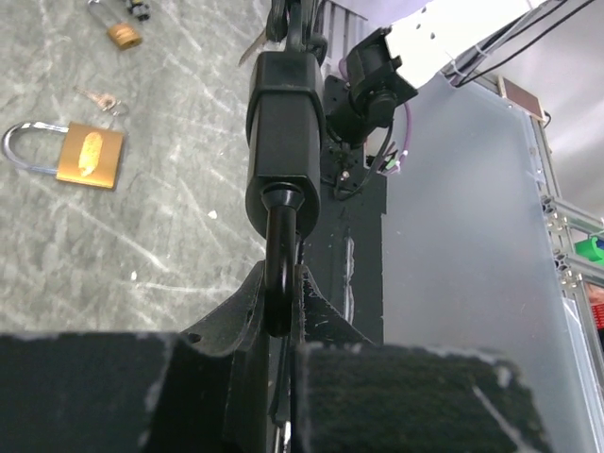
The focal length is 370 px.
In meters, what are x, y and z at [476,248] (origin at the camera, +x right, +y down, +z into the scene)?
(0.278, 0.031, 0.583)

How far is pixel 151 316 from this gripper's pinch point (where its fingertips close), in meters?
0.250

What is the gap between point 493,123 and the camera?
0.757 meters

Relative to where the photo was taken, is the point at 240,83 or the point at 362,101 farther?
the point at 240,83

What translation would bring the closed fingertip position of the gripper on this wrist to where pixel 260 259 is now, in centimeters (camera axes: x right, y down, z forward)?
(-4.0, 1.6, 27.0)

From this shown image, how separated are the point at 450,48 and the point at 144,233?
1.222 feet

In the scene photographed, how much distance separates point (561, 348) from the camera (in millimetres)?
586

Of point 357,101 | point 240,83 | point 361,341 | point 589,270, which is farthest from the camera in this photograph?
point 589,270

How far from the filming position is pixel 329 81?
1.872 feet

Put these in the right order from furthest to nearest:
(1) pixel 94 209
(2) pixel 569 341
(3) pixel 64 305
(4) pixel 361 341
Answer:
(2) pixel 569 341 → (1) pixel 94 209 → (3) pixel 64 305 → (4) pixel 361 341

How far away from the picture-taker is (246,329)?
8.2 cm

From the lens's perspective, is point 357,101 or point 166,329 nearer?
point 166,329

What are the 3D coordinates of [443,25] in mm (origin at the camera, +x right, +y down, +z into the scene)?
(146, -208, 375)

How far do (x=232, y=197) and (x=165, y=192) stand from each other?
0.245 feet

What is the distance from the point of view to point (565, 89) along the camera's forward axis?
0.892 meters

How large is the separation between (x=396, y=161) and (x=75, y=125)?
42.2cm

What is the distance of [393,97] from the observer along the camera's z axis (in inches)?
16.85

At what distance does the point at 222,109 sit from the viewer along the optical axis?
475 millimetres

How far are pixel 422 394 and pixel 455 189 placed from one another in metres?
0.641

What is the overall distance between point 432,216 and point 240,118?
31.9 cm

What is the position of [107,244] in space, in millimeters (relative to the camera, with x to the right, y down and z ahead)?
(-188, 16, 356)

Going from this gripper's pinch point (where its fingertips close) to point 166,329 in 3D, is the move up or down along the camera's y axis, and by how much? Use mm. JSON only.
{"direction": "down", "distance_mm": 78}

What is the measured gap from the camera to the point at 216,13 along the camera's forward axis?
0.535 meters

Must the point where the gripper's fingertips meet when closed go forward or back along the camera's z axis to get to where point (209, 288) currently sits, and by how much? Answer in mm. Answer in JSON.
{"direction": "forward", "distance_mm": 233}

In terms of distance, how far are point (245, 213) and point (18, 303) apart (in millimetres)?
229

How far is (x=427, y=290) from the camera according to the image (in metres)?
0.506

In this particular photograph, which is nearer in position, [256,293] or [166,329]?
[256,293]
